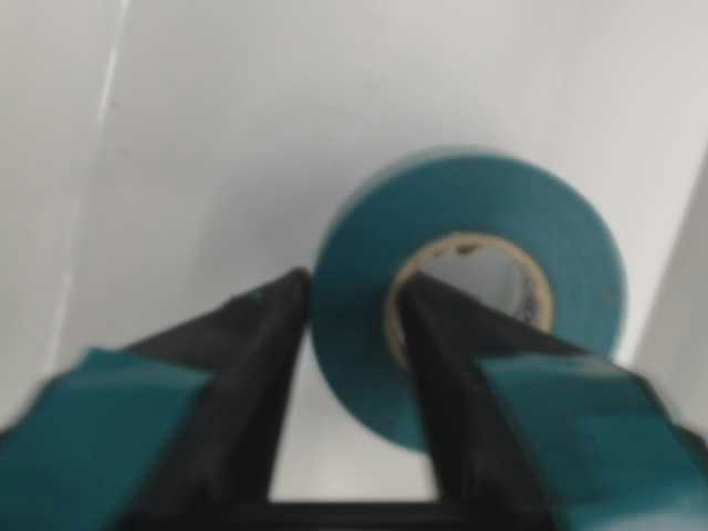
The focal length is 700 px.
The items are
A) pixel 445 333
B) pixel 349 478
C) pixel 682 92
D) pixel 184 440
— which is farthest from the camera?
pixel 349 478

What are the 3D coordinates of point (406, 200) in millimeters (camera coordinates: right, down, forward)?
(12, -12, 141)

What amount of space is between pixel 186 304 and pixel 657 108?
5.52 inches

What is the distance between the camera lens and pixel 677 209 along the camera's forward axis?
193mm

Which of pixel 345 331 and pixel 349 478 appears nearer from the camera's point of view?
pixel 345 331

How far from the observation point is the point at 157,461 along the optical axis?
0.234 ft

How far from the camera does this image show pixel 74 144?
19.0 cm

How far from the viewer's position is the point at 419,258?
0.14m

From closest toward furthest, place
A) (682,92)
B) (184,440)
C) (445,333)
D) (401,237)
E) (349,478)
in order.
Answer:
(184,440), (445,333), (401,237), (682,92), (349,478)

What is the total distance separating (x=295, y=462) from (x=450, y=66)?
0.12m

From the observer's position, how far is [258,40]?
191 millimetres

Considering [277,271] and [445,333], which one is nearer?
[445,333]

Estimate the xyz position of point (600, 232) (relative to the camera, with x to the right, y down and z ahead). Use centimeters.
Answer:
(5.1, -0.6, 14.1)

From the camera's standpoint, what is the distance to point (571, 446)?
74 mm

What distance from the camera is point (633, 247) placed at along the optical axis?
0.20 metres

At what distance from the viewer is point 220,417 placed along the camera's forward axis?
0.09 metres

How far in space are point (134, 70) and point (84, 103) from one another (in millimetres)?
16

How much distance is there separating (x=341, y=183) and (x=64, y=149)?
74 millimetres

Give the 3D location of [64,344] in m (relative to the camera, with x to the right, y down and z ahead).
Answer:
(-0.082, 0.024, 0.205)

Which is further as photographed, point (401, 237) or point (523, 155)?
point (523, 155)

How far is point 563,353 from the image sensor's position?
0.10 meters

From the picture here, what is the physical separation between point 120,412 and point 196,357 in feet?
0.09
